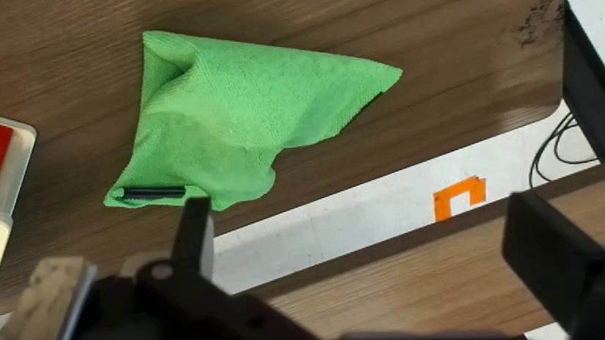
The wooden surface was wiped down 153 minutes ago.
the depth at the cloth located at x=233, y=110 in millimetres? approx. 382mm
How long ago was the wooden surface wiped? 153 minutes ago
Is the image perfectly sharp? No, it looks somewhat soft, and the gripper parts nearest the camera are blurry.
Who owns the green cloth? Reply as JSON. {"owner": null, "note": "can't tell from the photo"}
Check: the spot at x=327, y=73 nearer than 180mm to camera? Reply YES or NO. NO
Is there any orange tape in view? Yes, there is a piece of orange tape on the white strip.
